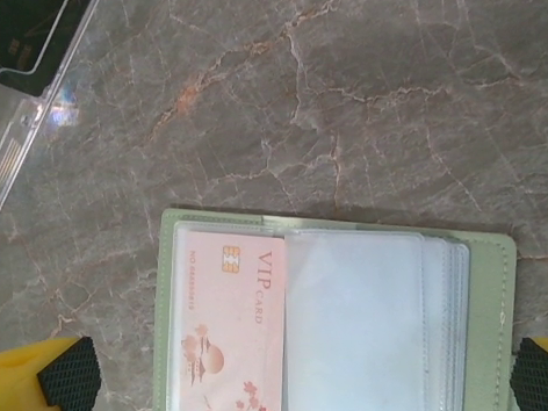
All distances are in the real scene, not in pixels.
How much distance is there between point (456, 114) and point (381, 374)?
10.2 centimetres

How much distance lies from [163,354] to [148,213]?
0.07 metres

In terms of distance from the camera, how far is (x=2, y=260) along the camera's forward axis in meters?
0.30

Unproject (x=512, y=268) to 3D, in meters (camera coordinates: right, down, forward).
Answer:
(0.082, 0.022, 0.152)

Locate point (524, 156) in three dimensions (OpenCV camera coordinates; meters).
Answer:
(0.087, -0.017, 0.151)

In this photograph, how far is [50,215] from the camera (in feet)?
0.91

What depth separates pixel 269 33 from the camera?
20.1cm

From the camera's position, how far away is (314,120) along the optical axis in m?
0.19

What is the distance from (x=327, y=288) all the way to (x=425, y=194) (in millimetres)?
53

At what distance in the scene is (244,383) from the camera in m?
0.20

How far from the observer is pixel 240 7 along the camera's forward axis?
0.686ft

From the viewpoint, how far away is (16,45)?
0.821 feet

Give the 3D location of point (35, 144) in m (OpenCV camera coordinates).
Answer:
(-0.146, -0.038, 0.285)

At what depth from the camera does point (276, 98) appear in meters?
0.20

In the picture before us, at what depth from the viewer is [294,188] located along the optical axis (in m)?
0.20

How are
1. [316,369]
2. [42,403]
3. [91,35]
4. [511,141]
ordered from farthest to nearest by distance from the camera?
[91,35] > [316,369] > [511,141] > [42,403]

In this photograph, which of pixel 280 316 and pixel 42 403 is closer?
pixel 42 403

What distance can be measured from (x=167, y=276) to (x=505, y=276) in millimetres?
152

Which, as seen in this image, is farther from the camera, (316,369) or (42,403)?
(316,369)

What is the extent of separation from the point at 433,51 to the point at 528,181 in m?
0.06

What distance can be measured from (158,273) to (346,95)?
0.416 ft

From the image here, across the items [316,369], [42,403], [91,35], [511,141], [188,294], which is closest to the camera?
[42,403]

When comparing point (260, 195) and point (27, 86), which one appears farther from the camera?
point (27, 86)
